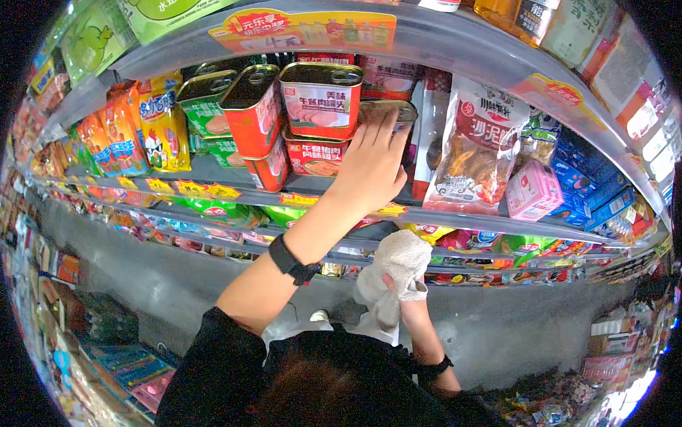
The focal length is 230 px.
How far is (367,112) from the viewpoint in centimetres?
33.0

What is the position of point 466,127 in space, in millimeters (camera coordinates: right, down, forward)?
(183, -126, 277)

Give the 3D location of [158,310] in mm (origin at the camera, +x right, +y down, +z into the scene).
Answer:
(-1425, 757, 1220)

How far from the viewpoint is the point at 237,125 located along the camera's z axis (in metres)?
0.234

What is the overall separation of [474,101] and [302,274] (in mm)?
333

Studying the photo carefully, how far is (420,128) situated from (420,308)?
0.282m

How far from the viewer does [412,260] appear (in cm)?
30.8

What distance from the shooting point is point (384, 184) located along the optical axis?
0.261 m

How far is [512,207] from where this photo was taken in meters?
0.345

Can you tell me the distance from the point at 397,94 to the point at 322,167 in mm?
175

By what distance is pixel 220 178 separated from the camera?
15.54 inches

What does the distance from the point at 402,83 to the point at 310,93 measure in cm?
16.9

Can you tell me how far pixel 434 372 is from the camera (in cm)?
30.3

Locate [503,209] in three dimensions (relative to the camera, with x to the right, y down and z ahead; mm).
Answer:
(320, -8, 366)

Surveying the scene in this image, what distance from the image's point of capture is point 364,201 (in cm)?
25.6

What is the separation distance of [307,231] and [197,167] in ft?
1.056

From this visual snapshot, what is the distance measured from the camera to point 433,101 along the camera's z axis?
0.294 metres
